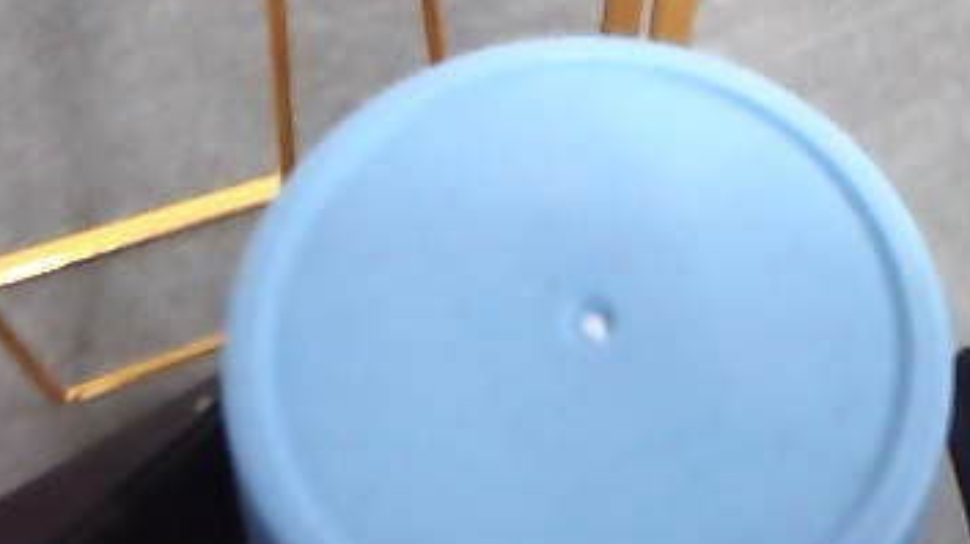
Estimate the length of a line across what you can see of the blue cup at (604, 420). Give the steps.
Real size ~ 5.0 cm
Edges: (226, 420), (946, 420)
Apparent size = 946 - 226 = 720 px
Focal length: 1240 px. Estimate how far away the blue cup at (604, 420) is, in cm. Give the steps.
Depth = focal length * real size / apparent size = 1240 * 5.0 / 720 = 8.6 cm
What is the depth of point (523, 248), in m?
0.10
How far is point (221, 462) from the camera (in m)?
0.12
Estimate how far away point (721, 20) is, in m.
0.32
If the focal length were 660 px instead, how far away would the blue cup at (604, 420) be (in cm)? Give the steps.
Depth = focal length * real size / apparent size = 660 * 5.0 / 720 = 4.6 cm
